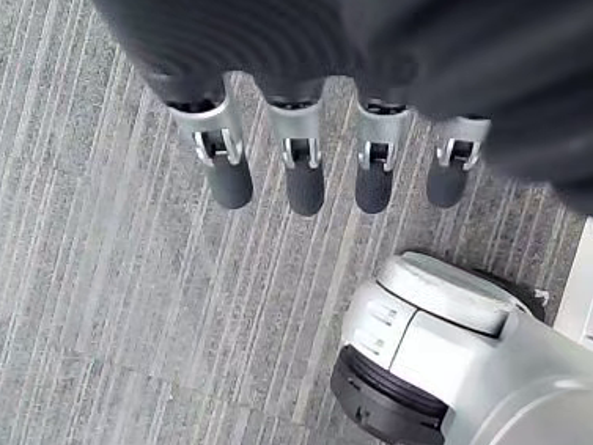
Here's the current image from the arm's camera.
> Could you tell me how far apart the surface at x=414, y=13 and the surface at x=268, y=283 really are? Reply in plain English.
The segment joining the surface at x=414, y=13 and the surface at x=268, y=283 has a length of 489mm.
> What's the distance between the surface at x=456, y=414 and the surface at x=109, y=3? Reply in plain English.
The surface at x=456, y=414 and the surface at x=109, y=3 sit about 247mm from each other.
> Distance of the surface at x=268, y=283 from the lens? Reply in plain English.
The z-distance from the camera to the surface at x=268, y=283 is 540mm.
> Identify the one closer to the camera: the surface at x=456, y=414 or the surface at x=109, y=3. Reply in plain English.
Between the surface at x=456, y=414 and the surface at x=109, y=3, the lens is nearest to the surface at x=109, y=3.
> Distance from the surface at x=184, y=57 to the surface at x=335, y=282? Reply in plain English.
As the crow flies, the surface at x=335, y=282 to the surface at x=184, y=57 is 452mm.
> Say the depth of the surface at x=184, y=57. Reply in plain English.
In this image, the depth of the surface at x=184, y=57 is roughly 86mm.
> Camera-to-surface at x=511, y=11 range? Reply in plain English.
Seen from the camera, the surface at x=511, y=11 lies at a depth of 55mm.
> Of the surface at x=414, y=13 and the surface at x=335, y=282, which has the smaller depth? Reply in plain English.
For the surface at x=414, y=13 versus the surface at x=335, y=282, closer to the camera is the surface at x=414, y=13.
